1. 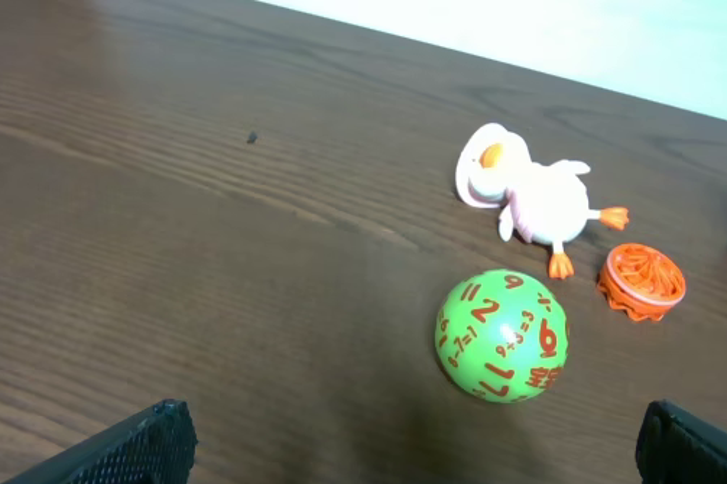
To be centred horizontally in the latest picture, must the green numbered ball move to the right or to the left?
Left.

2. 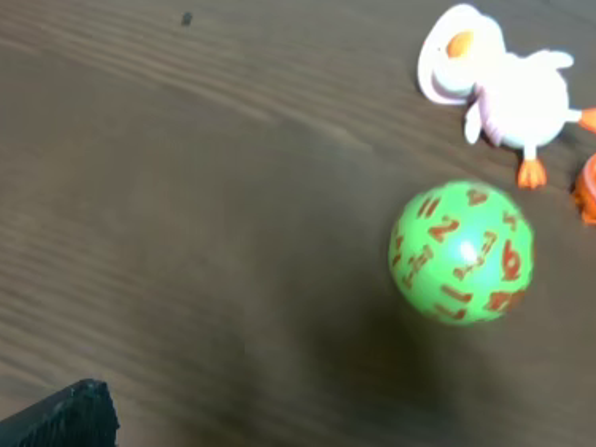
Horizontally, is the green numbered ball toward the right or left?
Right.

